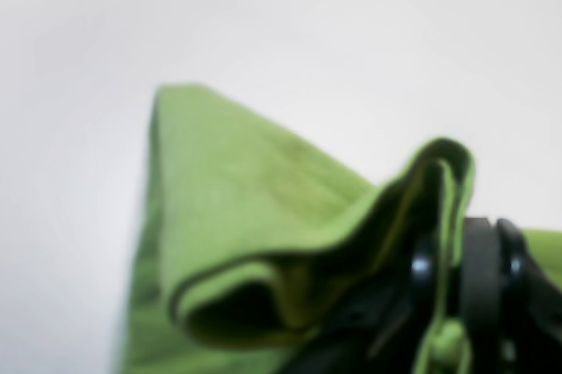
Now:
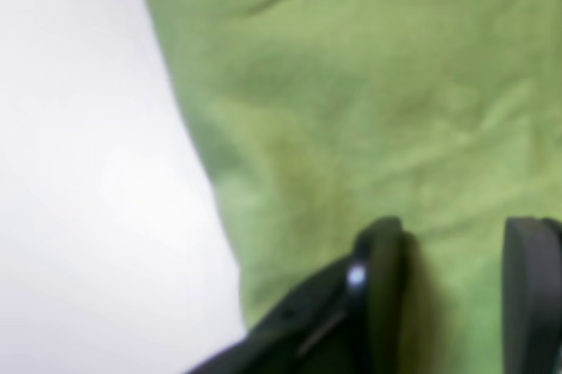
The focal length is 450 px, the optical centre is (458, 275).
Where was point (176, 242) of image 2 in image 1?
out of view
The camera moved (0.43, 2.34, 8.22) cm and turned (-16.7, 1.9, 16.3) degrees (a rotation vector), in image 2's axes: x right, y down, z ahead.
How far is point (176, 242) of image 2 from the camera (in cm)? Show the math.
Same point in image 1: out of view, so can't triangulate
Depth: about 11.7 cm
